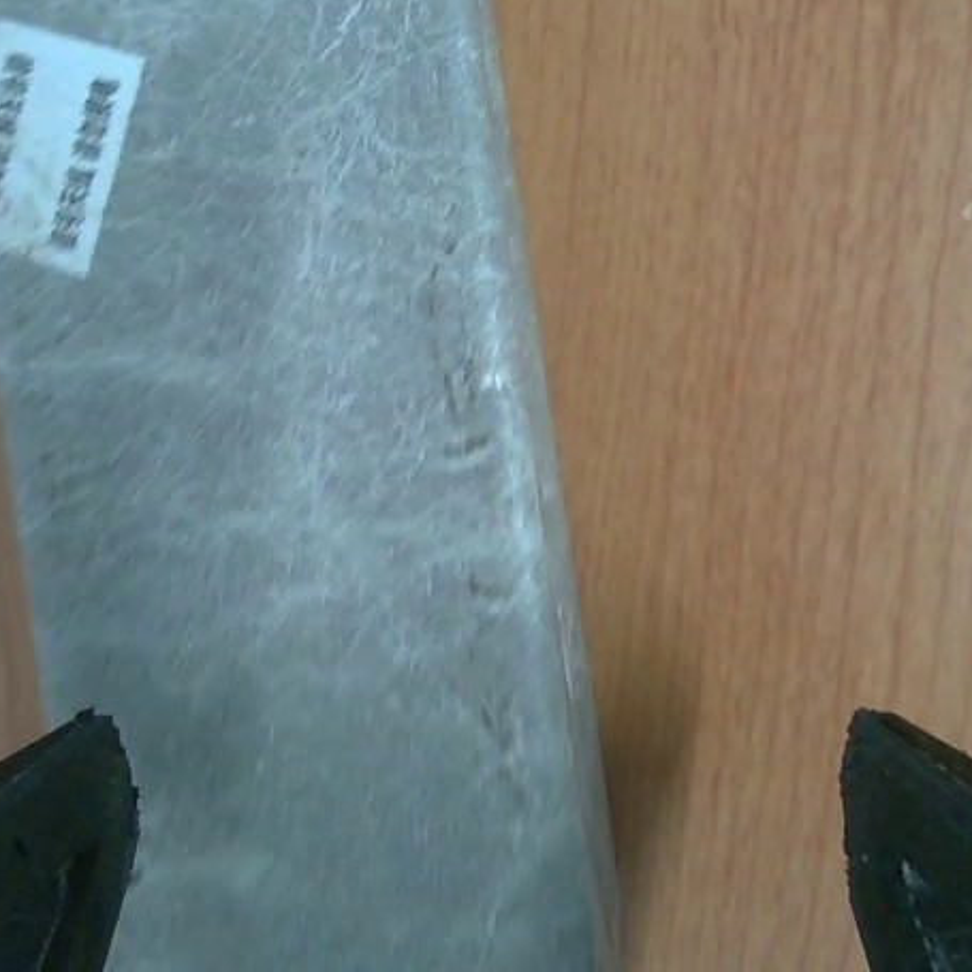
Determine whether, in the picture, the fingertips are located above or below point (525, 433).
The fingertips appear below point (525, 433) in the picture.

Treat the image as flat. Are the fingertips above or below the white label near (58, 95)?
The fingertips appear below the white label near (58, 95) in the image.

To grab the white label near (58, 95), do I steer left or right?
The white label near (58, 95) is positioned to the gripper's left.

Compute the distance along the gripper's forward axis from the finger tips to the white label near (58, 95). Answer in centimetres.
Projected onto the approach axis, the distance from the fingertips to the white label near (58, 95) comes to 3.4 cm.

